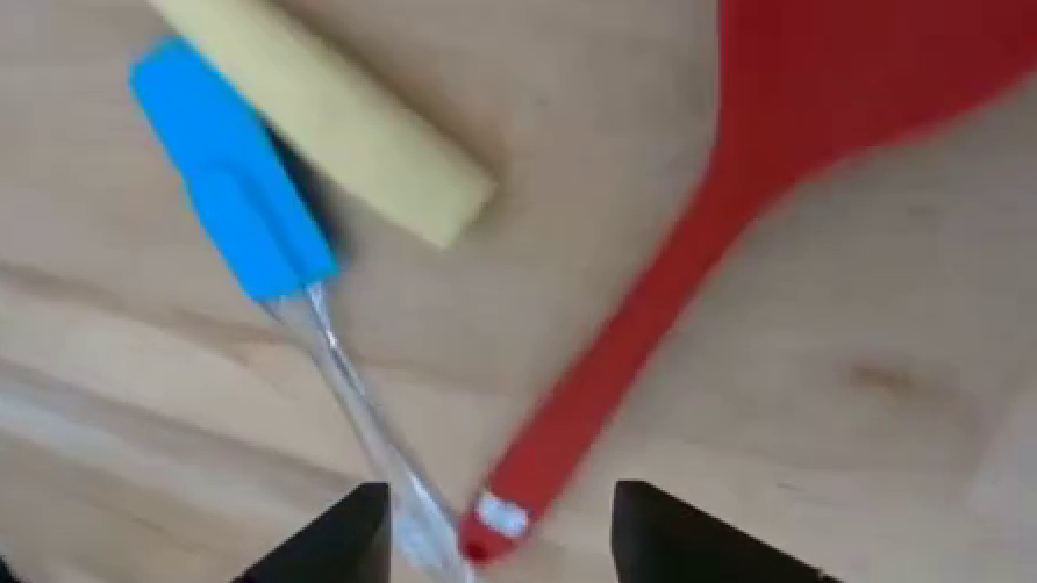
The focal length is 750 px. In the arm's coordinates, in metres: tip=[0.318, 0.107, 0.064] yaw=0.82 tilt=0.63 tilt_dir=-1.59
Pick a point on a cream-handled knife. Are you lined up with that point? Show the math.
Cream-handled knife: at (322, 94)
Going straight down, the gripper lands at: (615, 312)
Gap right in the picture ≈ -0.063 m
Gap up in the picture ≈ 0.030 m
Picture right, in the arm's axes = (cos(yaw), sin(yaw)) = (cos(0.82), sin(0.82)) = (0.682, 0.731)
Picture up, in the arm's axes = (-sin(yaw), cos(yaw)) = (-0.731, 0.682)
Move = gap right × picture right + gap up × picture up = -0.063 × (0.682, 0.731) + 0.030 × (-0.731, 0.682) = (-0.065, -0.026) m
New position = tip + move = (0.318, 0.107) + (-0.065, -0.026) = (0.253, 0.081) m
Distance to move = √((-0.065)² + (-0.026)²) = 0.070 m
Lined up (within 0.02 m)? 0.070 ≥ 0.02, so no
